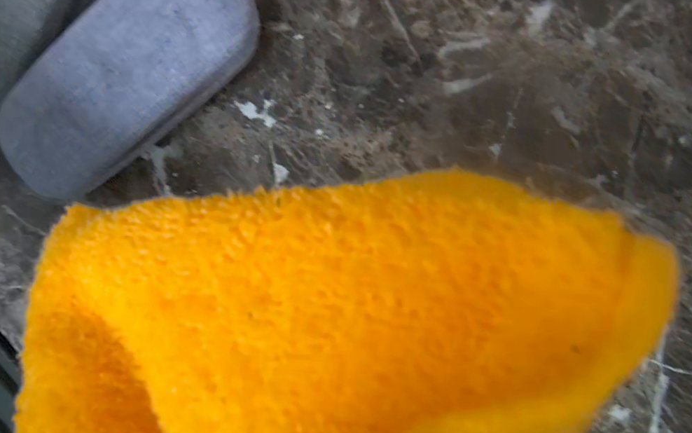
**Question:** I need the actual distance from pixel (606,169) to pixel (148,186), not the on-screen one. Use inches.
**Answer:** 9.5 in

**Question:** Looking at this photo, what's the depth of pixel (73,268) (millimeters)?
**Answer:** 95 mm

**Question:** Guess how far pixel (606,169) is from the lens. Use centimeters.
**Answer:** 23.4 cm

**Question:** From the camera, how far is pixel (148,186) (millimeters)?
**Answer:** 271 mm

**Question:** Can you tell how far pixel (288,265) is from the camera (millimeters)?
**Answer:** 80 mm

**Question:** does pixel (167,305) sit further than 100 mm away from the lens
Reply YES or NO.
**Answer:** NO

